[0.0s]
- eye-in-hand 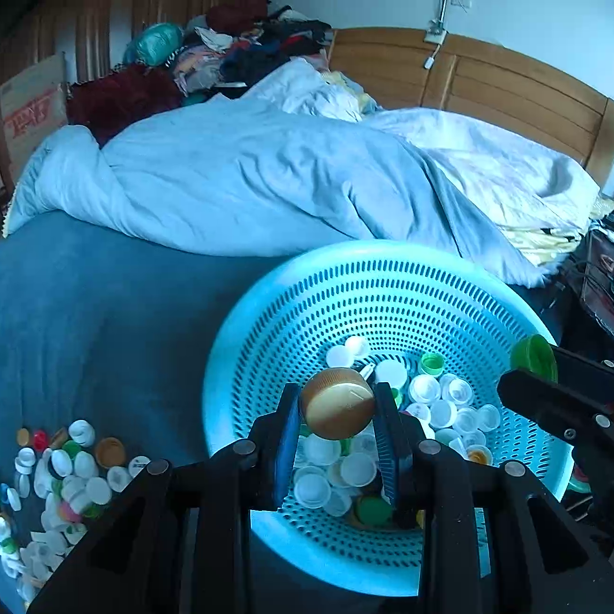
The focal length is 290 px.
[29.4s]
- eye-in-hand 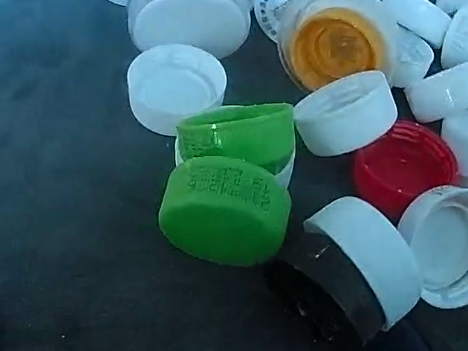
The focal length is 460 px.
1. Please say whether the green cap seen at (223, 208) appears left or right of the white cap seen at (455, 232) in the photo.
left
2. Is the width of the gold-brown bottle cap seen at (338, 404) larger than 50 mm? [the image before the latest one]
no
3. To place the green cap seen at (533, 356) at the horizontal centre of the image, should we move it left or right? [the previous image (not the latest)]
left
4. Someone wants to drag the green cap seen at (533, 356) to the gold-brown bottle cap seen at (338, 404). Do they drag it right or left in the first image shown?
left
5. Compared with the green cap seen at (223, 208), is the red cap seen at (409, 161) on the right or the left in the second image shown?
right
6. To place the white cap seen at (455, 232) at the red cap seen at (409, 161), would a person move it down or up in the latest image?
up
